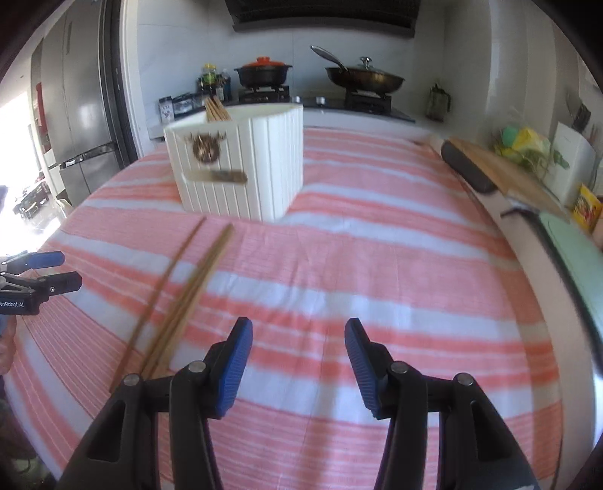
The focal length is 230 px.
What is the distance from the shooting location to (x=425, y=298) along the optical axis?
0.191 m

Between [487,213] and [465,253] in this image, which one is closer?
[465,253]

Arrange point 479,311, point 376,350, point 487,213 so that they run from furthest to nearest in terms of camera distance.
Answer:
point 487,213 > point 479,311 > point 376,350

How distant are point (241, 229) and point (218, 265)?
0.191 feet

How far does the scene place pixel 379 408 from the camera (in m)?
0.061

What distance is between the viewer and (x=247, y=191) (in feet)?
0.808

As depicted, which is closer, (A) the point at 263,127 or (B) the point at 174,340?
(B) the point at 174,340

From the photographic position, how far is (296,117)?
0.238m

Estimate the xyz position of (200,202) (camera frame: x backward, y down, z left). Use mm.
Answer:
(-277, -76, 127)

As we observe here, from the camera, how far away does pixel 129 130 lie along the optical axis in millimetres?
610

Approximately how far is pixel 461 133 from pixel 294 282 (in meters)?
0.958

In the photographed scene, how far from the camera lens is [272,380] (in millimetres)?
146

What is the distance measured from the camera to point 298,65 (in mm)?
874

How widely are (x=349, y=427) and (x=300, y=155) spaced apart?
0.988 ft

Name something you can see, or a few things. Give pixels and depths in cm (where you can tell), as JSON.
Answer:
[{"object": "wooden cutting board", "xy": [501, 169]}, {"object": "fridge", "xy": [82, 113]}, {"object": "red-lidded pot", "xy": [264, 70], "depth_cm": 67.5}, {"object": "wok", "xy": [361, 79], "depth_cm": 60.7}]

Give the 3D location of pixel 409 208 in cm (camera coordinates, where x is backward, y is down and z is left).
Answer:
(-29.5, -7.3, -15.8)

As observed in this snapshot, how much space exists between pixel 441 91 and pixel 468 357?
115.3cm

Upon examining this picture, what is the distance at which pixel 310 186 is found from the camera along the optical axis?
332 mm
